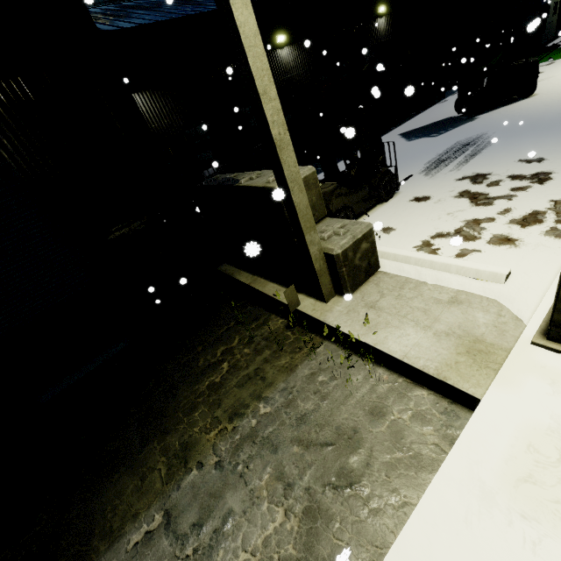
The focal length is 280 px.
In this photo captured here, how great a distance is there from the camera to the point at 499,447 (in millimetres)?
2262

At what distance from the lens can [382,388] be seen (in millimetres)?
3646

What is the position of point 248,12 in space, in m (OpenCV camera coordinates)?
(-0.34, -2.81, 2.94)

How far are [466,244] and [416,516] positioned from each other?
13.5 feet

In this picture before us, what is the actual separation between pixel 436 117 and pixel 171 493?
634 inches

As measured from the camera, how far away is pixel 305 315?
16.1ft

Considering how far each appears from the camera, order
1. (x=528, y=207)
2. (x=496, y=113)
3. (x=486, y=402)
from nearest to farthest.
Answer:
(x=486, y=402) → (x=528, y=207) → (x=496, y=113)

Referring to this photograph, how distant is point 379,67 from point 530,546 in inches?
364

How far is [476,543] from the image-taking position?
189cm

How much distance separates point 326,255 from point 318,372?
6.01 ft

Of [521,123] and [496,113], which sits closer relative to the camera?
[521,123]

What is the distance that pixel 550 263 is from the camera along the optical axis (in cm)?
381

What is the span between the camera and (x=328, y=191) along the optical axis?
5965 mm

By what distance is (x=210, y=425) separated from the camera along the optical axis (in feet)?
13.7

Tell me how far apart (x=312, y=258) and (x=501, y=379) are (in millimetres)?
2686

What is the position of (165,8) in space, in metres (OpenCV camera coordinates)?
(-3.71, -8.76, 9.02)

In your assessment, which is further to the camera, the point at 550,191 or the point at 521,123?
the point at 521,123

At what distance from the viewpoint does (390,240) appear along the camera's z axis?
5605 millimetres

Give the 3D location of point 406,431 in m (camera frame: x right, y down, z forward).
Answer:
(1.40, 1.68, 3.11)

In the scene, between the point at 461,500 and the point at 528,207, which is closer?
the point at 461,500

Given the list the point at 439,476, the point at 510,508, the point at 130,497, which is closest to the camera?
the point at 510,508

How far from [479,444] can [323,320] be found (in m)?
2.53

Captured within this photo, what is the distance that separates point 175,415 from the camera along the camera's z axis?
462cm
